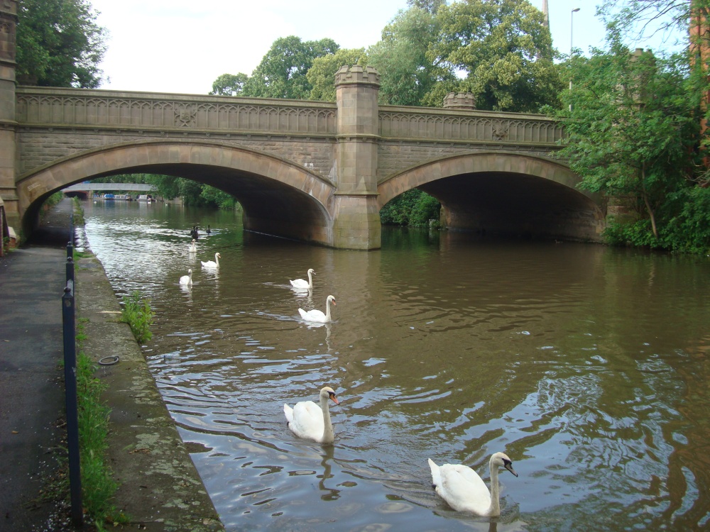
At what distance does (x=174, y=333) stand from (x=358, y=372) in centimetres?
298

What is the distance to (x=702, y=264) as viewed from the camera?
56.3 feet

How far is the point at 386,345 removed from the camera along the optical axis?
8570 millimetres

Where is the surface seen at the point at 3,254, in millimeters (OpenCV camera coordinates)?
(-7141, -238, 13617)

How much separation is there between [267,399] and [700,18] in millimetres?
17028

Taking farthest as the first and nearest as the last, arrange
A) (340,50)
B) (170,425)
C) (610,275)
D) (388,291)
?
(340,50) → (610,275) → (388,291) → (170,425)

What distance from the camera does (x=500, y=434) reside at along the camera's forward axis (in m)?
5.66

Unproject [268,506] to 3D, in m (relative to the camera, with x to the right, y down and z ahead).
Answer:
(-0.56, 1.56, 4.36)

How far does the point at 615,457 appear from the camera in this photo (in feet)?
17.2

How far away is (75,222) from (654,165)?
892 inches

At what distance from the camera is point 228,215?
47594 mm

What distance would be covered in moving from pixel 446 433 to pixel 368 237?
1443 centimetres

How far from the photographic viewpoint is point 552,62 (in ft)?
109

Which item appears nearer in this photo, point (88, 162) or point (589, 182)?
point (88, 162)

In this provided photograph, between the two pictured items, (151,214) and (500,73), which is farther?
(151,214)

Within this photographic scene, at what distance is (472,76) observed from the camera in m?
31.8

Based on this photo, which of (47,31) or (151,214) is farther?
(151,214)

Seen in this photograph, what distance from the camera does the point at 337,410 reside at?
20.3 ft

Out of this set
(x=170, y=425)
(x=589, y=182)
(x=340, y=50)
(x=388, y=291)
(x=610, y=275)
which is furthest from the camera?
(x=340, y=50)

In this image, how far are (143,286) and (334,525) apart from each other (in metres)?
9.94

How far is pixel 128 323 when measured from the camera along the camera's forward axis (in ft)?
25.7

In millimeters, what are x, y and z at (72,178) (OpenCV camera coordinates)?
(-7156, -2218, 16969)

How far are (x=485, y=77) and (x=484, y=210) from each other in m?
6.07
